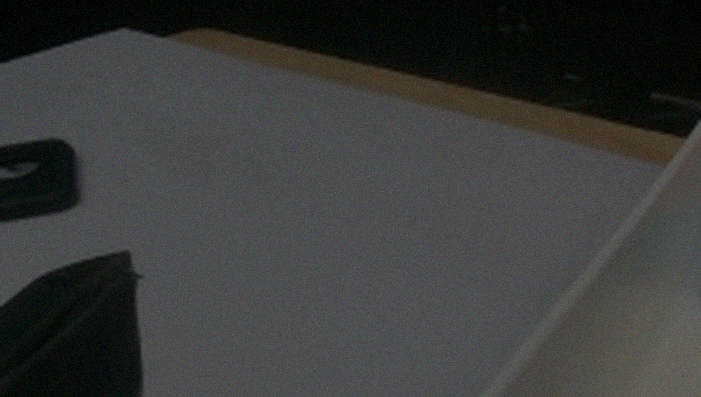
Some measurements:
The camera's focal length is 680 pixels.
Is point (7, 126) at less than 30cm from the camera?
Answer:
No.
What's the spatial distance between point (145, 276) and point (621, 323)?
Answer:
21.5cm.
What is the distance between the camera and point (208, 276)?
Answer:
32.0cm.
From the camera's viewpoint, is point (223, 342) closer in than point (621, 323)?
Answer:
No.
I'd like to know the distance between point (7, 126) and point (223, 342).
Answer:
29.3cm.
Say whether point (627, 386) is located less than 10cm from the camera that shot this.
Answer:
No.
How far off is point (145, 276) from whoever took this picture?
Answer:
32.1cm.
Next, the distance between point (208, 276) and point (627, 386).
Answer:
18.8cm.
